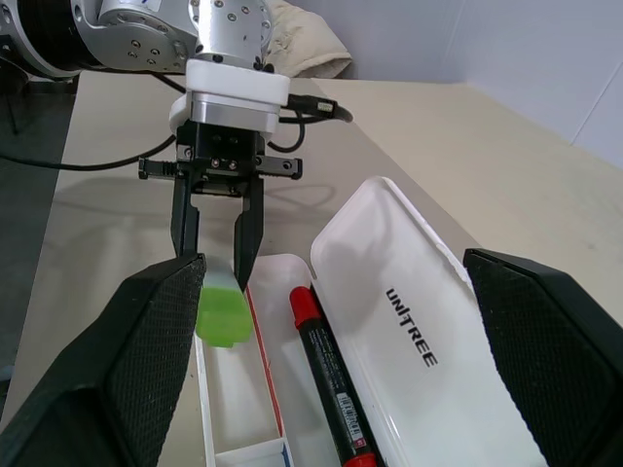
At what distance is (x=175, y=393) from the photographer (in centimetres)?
8.0

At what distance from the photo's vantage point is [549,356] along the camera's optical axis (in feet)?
0.225

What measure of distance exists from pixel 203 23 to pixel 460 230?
316 millimetres

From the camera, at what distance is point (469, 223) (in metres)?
0.420

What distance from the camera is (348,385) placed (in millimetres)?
232

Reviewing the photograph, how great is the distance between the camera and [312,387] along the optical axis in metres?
0.243

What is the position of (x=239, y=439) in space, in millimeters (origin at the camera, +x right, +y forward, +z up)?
(-37, 210, -113)

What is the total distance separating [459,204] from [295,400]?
12.27 inches

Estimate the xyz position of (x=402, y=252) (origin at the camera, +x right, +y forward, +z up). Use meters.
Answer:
(0.058, 0.232, -0.011)

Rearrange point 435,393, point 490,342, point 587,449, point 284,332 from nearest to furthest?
point 587,449, point 490,342, point 435,393, point 284,332

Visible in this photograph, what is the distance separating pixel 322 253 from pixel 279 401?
10.7cm

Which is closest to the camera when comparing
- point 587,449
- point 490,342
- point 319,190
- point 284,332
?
point 587,449

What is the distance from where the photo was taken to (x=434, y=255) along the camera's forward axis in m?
0.214

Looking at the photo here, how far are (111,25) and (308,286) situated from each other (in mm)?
221

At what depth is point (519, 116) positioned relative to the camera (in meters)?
0.725

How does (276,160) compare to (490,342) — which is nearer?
(490,342)

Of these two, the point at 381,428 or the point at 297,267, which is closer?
the point at 381,428

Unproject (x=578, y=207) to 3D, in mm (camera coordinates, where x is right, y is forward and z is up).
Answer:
(345, 483, 33)

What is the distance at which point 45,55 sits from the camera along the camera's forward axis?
26.1 centimetres

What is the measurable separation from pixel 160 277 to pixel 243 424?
171mm

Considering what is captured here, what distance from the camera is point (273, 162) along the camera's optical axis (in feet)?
0.819

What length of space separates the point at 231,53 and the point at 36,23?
0.144 meters

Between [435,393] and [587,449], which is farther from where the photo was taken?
[435,393]
